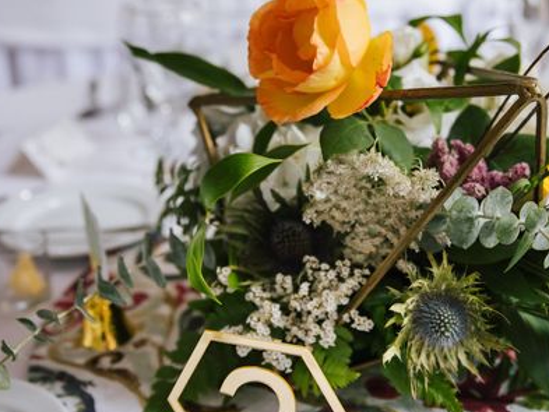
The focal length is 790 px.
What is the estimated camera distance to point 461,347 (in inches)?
21.9

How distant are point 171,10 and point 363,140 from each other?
2.52ft

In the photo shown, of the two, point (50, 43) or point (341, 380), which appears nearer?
point (341, 380)

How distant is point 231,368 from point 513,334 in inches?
8.8

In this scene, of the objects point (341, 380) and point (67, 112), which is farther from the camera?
point (67, 112)

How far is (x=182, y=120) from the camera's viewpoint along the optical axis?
4.33ft

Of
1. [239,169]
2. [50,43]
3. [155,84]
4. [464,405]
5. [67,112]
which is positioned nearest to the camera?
[239,169]

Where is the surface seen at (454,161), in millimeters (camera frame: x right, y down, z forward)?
(131, -32, 566)

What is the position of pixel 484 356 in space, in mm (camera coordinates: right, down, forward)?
(161, 116, 594)

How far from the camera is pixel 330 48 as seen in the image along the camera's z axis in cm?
49

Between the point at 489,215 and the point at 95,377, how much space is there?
37 cm

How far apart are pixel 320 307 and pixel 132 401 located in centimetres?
20

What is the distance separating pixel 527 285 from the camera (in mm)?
558

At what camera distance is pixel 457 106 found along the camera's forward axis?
2.12 ft

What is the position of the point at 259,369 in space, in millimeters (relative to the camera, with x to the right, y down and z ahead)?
(-11, 114, 549)

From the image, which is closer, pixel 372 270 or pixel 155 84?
pixel 372 270

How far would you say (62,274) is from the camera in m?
0.89

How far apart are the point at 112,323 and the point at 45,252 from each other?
6.0 inches

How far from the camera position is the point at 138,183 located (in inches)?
44.3

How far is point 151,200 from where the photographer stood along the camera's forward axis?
1.05 metres

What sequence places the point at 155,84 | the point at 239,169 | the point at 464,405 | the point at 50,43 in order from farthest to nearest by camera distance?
the point at 50,43 > the point at 155,84 > the point at 464,405 > the point at 239,169

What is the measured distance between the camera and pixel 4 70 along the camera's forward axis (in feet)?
7.77

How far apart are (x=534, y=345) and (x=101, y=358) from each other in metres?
0.38
